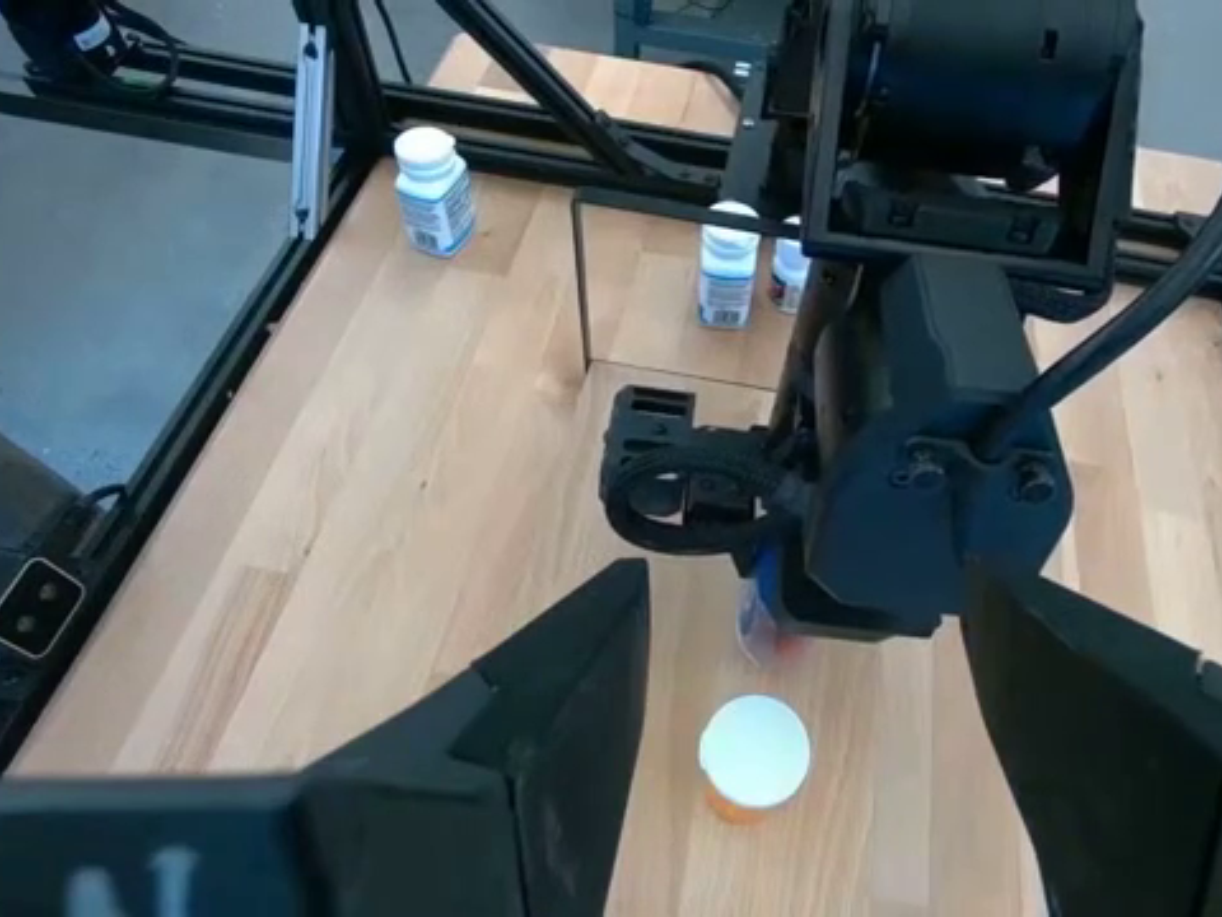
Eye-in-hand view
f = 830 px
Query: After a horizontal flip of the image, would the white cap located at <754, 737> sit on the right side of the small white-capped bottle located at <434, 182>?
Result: no
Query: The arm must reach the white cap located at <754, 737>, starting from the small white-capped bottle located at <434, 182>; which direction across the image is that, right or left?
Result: right
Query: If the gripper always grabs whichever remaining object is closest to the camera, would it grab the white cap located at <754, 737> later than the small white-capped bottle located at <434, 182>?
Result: no
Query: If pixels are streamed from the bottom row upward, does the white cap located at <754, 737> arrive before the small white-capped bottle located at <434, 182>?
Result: yes
